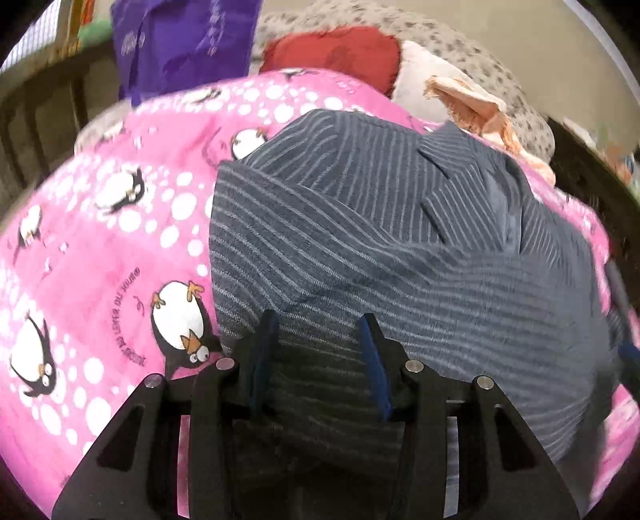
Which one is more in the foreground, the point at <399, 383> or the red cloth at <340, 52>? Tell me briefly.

The point at <399, 383>.

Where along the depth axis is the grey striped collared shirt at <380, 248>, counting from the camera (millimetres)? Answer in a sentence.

Its depth is about 124 mm.

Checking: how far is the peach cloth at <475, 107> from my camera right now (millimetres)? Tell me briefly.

Estimated at 451 mm.

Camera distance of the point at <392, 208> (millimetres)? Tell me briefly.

About 153 mm.

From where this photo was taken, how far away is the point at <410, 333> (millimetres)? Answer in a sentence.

The depth is 118 mm.

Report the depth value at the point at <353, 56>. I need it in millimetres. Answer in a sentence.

I'd estimate 513 mm.

